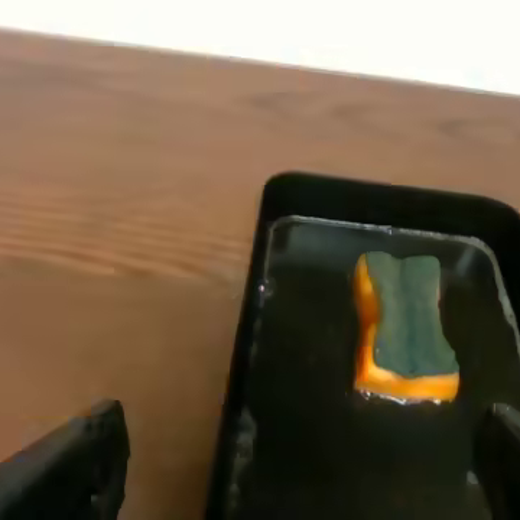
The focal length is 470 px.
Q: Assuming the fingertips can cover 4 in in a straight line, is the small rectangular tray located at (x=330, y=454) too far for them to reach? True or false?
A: true
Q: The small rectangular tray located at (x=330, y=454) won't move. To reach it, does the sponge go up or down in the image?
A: down
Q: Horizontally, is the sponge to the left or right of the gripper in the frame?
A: right
